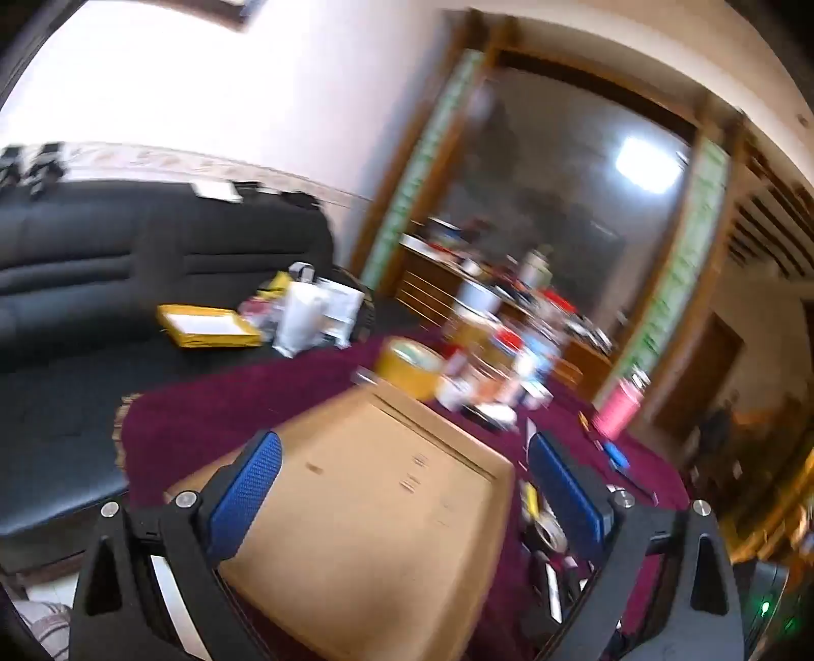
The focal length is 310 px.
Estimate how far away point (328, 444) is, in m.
0.314
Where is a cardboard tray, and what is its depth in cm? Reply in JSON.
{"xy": [369, 551], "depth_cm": 21.0}
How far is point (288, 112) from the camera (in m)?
1.111
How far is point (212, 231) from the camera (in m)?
0.925
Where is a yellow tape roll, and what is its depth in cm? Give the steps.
Location: (405, 363)
Opposite edges: (381, 352), (437, 380)
Apparent size = √((437 − 381)² + (380 − 352)²) = 63 px
Actual size ≈ 9.7 cm
Distance from the camera = focal length × actual size ÷ apparent size = 310 × 9.7 ÷ 63 = 47.7 cm
